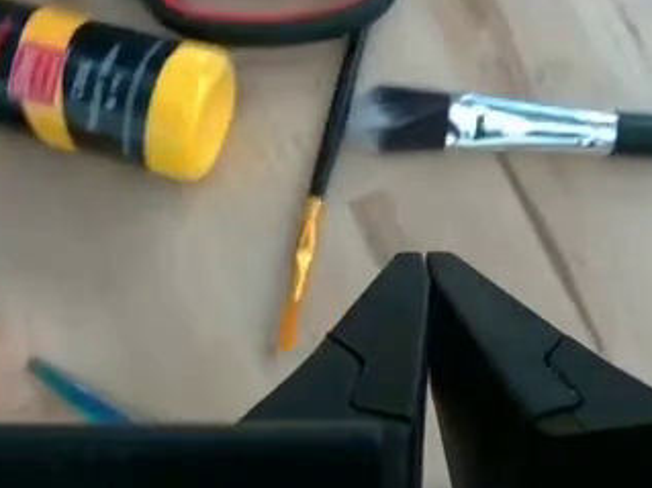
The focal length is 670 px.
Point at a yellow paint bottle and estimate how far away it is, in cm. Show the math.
Location: (117, 90)
Edge pixels: (4, 125), (33, 6)
Apparent span = √((33 − 4)² + (125 − 6)²) = 122 px
Physical span ≈ 3.0 cm
Depth = focal length × physical span / apparent span = 670 × 3.0 / 122 = 16.5 cm
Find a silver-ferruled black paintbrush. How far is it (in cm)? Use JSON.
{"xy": [407, 119], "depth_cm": 18.2}
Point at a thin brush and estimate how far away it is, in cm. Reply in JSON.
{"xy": [344, 88], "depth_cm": 18.7}
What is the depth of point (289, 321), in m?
0.17
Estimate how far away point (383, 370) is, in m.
0.07
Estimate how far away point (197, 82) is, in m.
0.16
